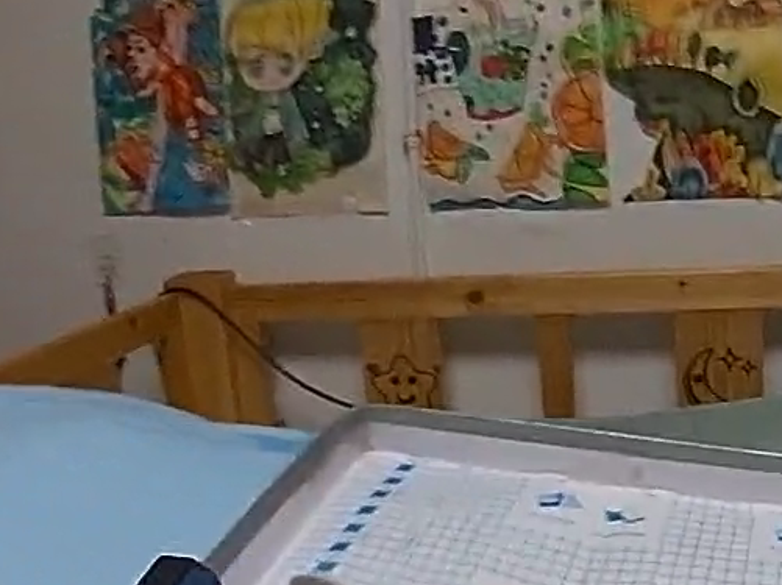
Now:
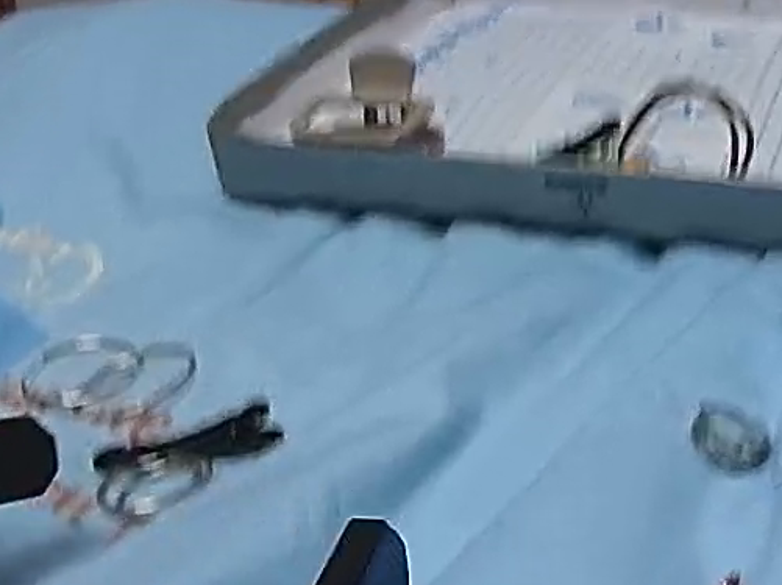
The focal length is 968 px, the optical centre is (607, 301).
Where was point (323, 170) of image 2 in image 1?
out of view
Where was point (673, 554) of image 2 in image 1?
out of view
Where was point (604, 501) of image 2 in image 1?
out of view
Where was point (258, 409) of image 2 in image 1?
out of view
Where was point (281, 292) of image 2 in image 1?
out of view
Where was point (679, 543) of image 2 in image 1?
out of view
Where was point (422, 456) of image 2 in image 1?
out of view
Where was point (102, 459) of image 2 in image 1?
out of view
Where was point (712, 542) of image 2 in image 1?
out of view
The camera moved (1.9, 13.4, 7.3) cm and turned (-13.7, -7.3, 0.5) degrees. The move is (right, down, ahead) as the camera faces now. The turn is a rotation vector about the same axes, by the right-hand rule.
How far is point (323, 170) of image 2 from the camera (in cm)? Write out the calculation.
In image 1: out of view, so can't triangulate
Depth ≈ 38.2 cm
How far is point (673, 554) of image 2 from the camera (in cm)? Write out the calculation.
In image 1: out of view, so can't triangulate
Depth ≈ 19.8 cm
